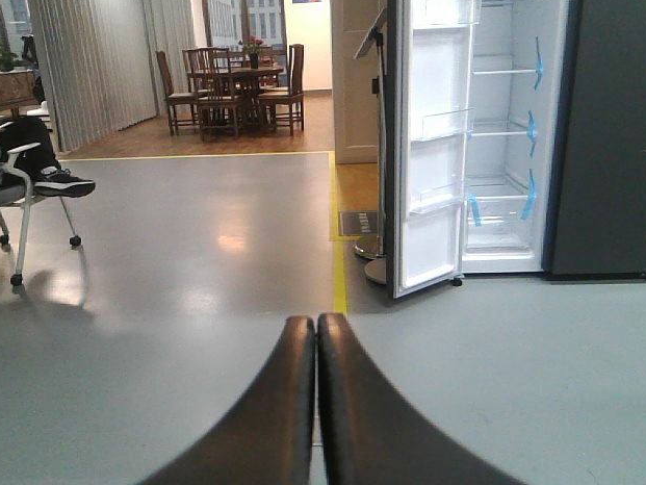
The surface at <618, 367> lies at a distance from the door at <425, 150> of about 0.93 m.
From the fridge at <504, 119> to the surface at <84, 375> it is 2.10 m.
The door at <425, 150> is at a depth of 1.88 m.
The fridge at <504, 119> sits 2.48 m from the camera.
The depth at the surface at <425, 467> is 0.06 m.
Measured point to point, the surface at <425, 467> and the surface at <306, 198> are 3.52 m apart.
